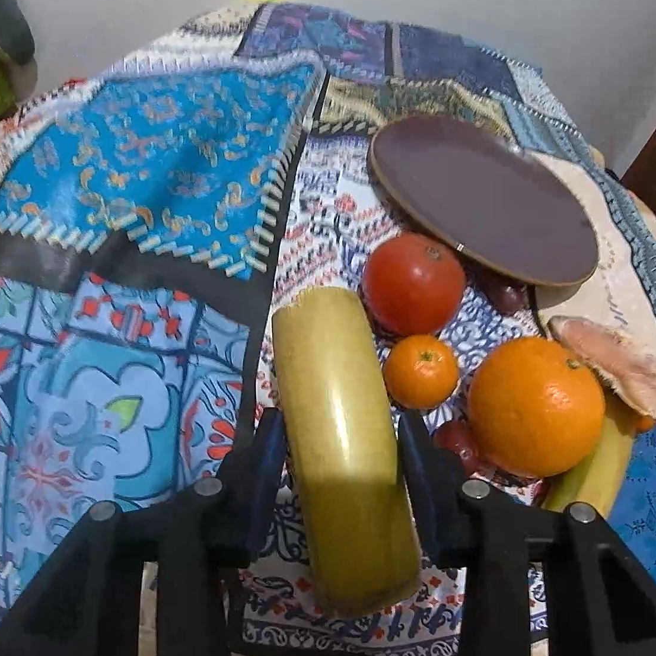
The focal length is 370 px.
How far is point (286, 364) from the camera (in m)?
0.13
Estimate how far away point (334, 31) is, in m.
0.40
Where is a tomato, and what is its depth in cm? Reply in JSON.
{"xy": [414, 282], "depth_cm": 15.6}
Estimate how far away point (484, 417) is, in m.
0.14
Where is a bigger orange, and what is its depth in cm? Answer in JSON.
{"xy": [536, 403], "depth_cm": 12.5}
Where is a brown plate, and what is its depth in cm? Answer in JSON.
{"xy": [480, 196], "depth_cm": 25.2}
